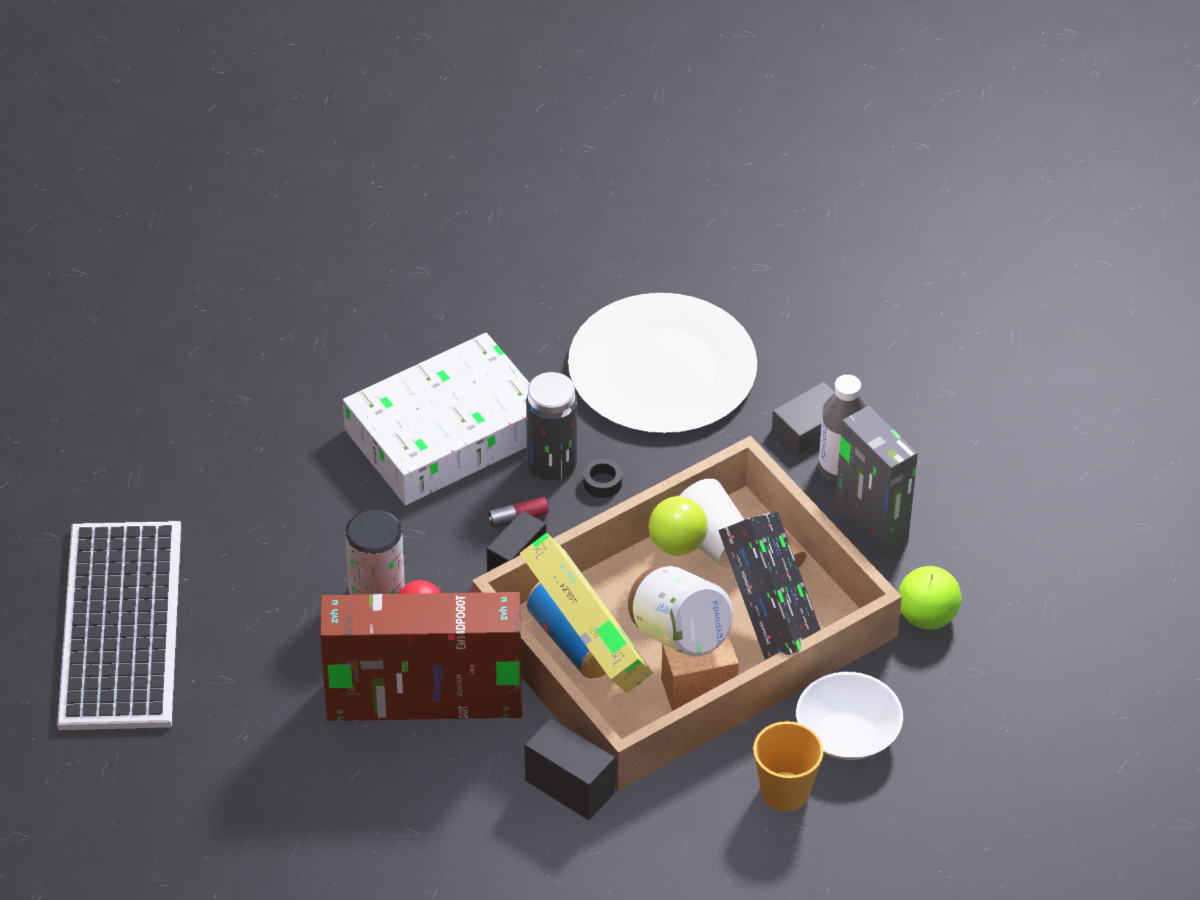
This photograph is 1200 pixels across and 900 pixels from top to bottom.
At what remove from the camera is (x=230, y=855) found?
420.7 centimetres

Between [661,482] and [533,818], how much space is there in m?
0.467

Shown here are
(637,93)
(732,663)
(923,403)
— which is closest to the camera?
(732,663)

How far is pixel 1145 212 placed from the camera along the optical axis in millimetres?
4882

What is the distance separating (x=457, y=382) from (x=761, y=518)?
472mm

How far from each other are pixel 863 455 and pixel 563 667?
432mm

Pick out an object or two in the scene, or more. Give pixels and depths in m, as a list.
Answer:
- bowl (851, 714): 4.338 m

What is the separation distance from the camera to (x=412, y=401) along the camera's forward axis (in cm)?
457.9

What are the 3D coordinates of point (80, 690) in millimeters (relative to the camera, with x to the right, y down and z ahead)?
(-601, 278, 4340)

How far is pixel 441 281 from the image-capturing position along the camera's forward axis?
188.66 inches

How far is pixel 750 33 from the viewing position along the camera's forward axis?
16.737ft

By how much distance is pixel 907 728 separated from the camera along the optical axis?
170.47 inches

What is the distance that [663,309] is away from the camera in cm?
474.6

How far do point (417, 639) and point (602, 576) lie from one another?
0.332 meters

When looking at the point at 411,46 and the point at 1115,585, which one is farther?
the point at 411,46

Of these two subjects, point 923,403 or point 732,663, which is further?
point 923,403

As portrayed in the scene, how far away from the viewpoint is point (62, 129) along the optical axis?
4970 mm

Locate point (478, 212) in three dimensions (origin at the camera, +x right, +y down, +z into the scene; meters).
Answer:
(-0.158, -0.308, 4.874)
